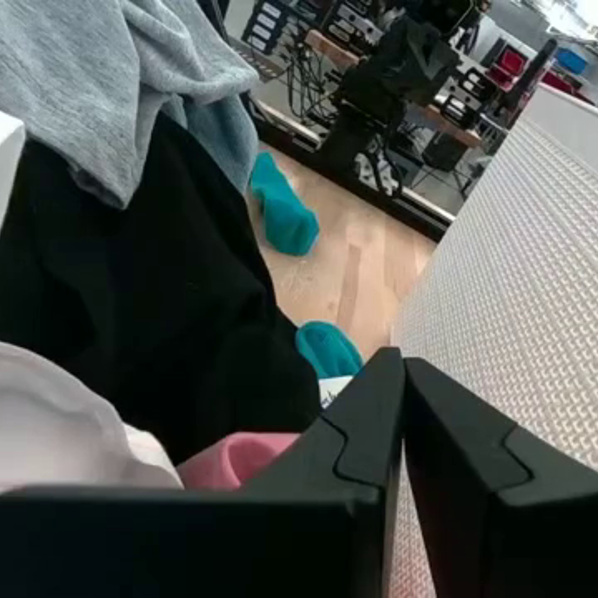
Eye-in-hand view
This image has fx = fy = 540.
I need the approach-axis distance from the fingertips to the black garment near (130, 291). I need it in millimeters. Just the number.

81

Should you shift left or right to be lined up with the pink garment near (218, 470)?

left

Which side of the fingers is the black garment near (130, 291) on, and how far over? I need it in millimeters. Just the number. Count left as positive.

85

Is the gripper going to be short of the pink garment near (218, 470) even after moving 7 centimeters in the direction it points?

nope

